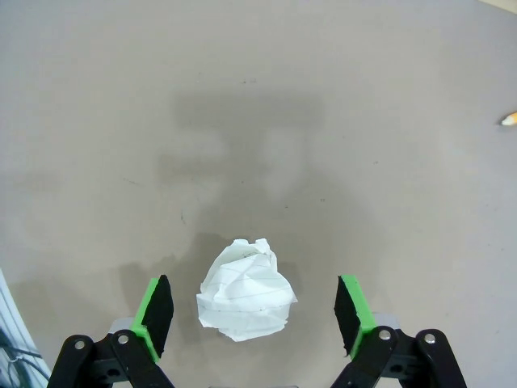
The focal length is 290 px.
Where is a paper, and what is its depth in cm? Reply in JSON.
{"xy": [245, 299], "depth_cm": 12.3}
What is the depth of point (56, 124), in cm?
14.2
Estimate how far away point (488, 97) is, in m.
0.153
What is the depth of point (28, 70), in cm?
13.4
